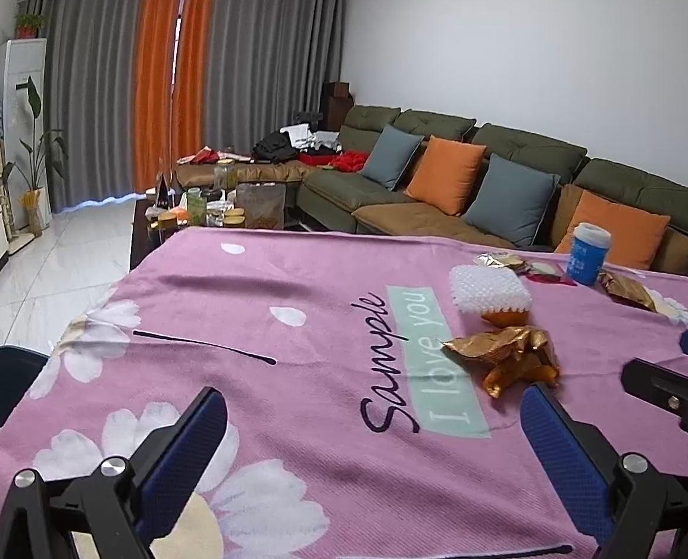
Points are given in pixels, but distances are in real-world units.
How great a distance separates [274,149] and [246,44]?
146.7 centimetres

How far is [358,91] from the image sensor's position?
3.36 meters

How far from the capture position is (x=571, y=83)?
1493mm

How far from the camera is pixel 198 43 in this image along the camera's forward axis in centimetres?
285.5

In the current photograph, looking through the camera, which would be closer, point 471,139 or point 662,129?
point 662,129

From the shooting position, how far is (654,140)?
115.7cm

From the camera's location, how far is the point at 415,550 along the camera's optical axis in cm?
13.6

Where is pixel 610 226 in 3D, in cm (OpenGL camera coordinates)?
(101.1, 20.9, -111.7)

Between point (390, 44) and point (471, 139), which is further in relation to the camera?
point (390, 44)

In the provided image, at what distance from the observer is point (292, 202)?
100.29 inches

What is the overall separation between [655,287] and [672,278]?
115 mm

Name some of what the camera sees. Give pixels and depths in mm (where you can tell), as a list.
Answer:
- pink flowered cloth (310,376): 246 mm
- cluttered coffee table (215,209): 1158 mm
- blue cup (587,254): 415 mm
- white foam net (489,290)
- crumpled gold wrapper (507,355): 255 mm

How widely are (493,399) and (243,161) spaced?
8.986ft

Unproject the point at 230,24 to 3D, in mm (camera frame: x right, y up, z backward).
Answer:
(-1195, 2543, -2887)

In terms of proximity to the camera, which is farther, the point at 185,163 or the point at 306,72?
the point at 306,72

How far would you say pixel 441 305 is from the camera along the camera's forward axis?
13.85 inches

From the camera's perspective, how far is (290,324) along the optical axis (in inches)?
11.89

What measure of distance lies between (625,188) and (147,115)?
12.526 feet
